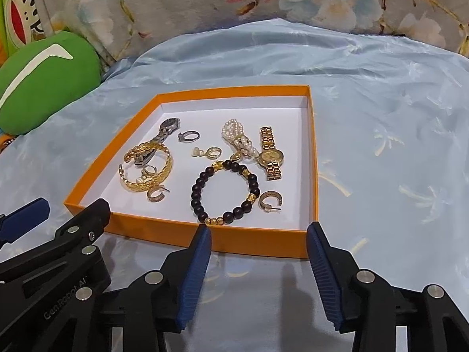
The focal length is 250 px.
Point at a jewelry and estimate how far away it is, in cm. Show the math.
Location: (229, 165)
Endpoints: (191, 207), (256, 175)
Span in the image = √((256 - 191)² + (207 - 175)²) = 72 px
Actual span ≈ 5.9 cm
Depth = focal length × actual span / span in the image = 250 × 5.9 / 72 = 20.5 cm
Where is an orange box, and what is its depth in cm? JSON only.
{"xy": [282, 107], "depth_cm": 30.0}
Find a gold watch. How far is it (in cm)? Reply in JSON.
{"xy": [271, 158], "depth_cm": 22.2}
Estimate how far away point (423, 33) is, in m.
0.41
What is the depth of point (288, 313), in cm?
12.3
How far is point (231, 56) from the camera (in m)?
0.43
